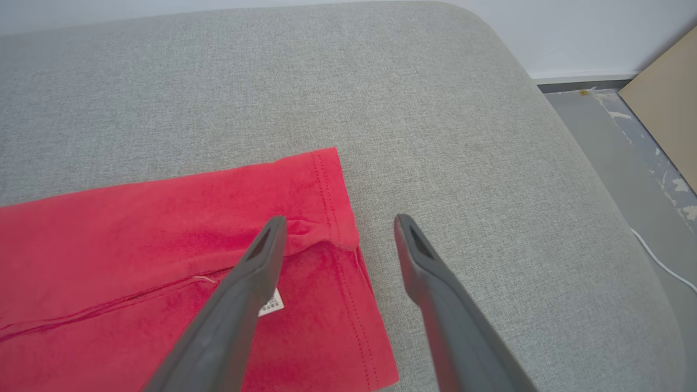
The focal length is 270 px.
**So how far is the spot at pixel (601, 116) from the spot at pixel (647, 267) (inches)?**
33.6

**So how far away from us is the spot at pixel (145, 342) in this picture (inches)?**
5.6

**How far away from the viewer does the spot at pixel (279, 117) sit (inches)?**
8.7

